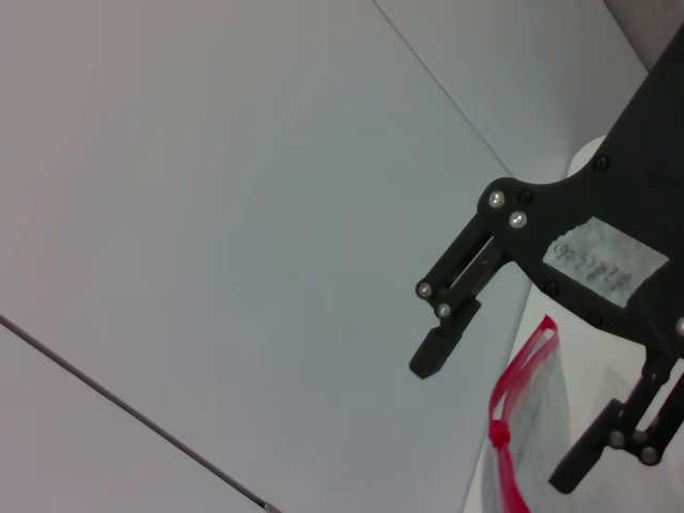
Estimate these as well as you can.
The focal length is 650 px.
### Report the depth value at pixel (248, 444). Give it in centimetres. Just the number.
39.6

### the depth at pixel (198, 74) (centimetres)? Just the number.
42.4

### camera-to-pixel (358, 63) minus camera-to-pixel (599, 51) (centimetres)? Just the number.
-24.6

